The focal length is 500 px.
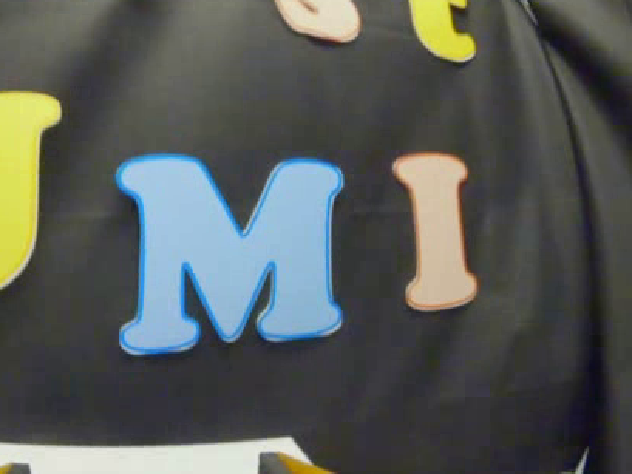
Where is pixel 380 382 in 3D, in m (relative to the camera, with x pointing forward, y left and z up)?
(0.797, -0.122, -0.268)

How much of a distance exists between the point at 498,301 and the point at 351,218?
0.36m

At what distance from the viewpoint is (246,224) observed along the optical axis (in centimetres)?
70.7

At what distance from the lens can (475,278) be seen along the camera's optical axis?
0.89 meters

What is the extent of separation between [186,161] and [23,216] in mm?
240

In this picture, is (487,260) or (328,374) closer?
(328,374)

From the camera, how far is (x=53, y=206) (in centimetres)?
58.5

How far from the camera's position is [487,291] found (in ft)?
2.93

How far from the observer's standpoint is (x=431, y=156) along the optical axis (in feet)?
2.85

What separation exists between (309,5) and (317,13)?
23 mm

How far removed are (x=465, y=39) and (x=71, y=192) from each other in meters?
0.93

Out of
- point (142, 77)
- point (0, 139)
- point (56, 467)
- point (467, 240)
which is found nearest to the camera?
point (56, 467)

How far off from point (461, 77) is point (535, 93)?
0.20 m

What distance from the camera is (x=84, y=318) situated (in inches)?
23.38

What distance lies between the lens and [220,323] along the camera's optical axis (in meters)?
0.68

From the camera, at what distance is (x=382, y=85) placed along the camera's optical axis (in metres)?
0.87

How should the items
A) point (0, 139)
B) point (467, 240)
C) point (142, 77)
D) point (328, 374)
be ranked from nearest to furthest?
point (0, 139), point (142, 77), point (328, 374), point (467, 240)

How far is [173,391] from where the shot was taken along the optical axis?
2.138 ft

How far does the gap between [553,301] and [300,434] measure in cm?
57.5

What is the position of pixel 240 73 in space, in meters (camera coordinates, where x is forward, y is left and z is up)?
(0.742, 0.106, 0.295)

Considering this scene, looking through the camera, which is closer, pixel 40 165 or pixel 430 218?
pixel 40 165

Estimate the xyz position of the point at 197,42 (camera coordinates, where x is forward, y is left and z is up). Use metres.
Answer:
(0.719, 0.169, 0.355)

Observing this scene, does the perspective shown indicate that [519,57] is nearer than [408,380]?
No
